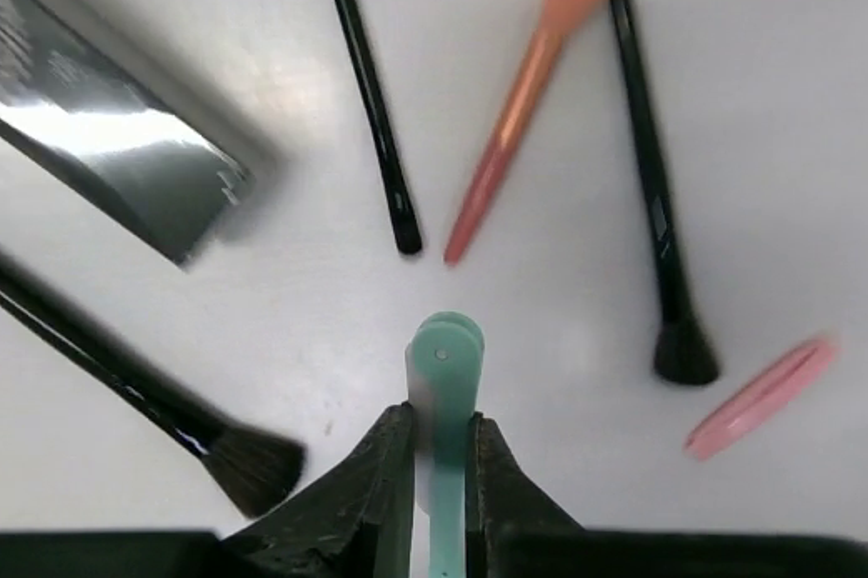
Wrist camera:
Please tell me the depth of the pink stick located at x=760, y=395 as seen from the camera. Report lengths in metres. 0.295 m
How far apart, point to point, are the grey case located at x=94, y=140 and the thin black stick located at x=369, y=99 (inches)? 3.5 in
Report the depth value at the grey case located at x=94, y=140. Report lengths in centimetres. 19.5 cm
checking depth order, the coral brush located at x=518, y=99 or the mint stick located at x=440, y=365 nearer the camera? The mint stick
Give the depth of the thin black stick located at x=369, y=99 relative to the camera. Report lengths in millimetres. 231 mm
